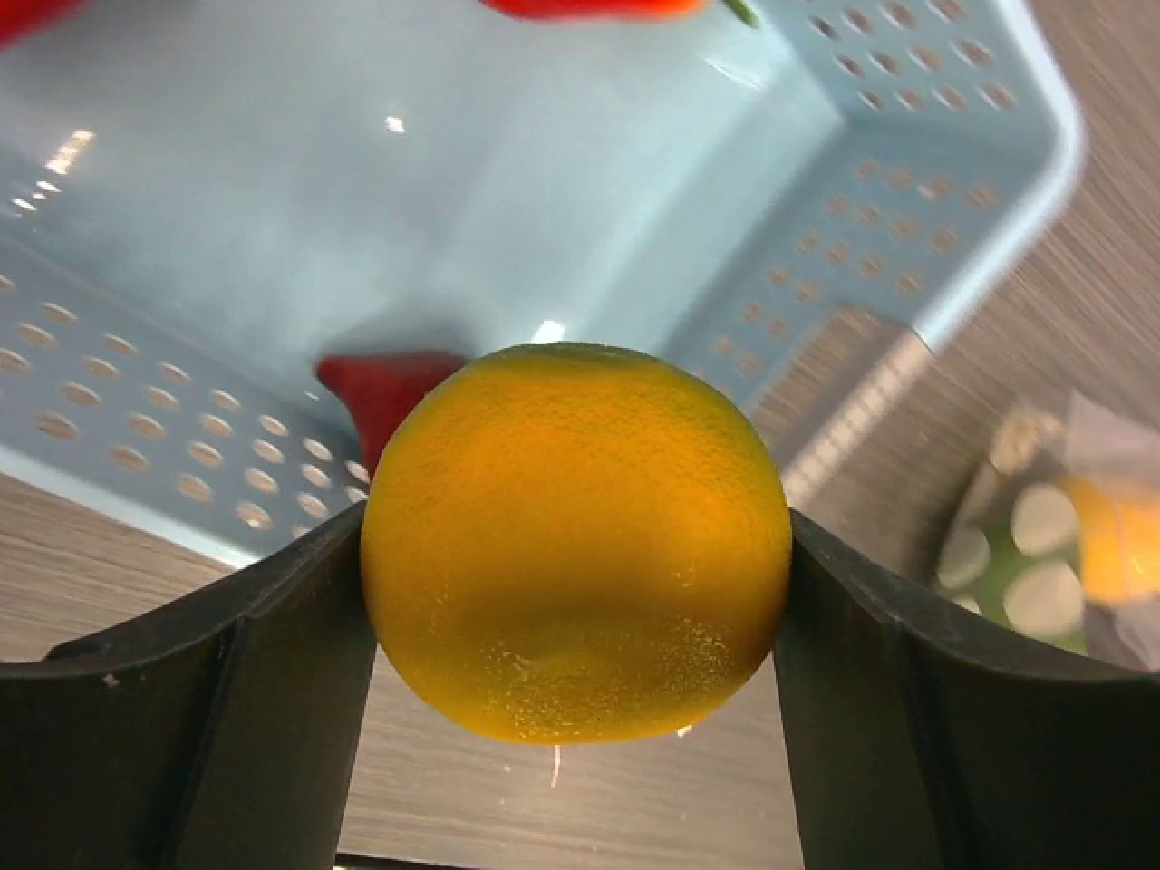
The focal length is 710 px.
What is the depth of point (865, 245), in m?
0.215
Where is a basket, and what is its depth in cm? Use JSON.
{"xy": [432, 173], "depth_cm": 21.4}
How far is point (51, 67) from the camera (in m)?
0.176
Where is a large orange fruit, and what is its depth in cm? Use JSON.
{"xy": [577, 526], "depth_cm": 10.4}
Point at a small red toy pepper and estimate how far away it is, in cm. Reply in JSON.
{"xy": [381, 390], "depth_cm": 20.9}
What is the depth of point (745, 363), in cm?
23.1
